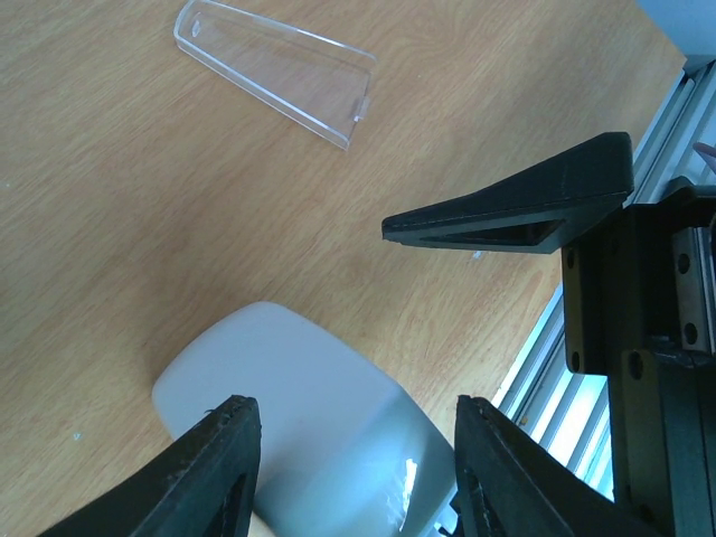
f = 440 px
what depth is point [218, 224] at 0.284 meters
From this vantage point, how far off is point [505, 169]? 0.372 meters
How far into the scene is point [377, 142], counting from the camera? 0.336 meters
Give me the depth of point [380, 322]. 0.307 meters
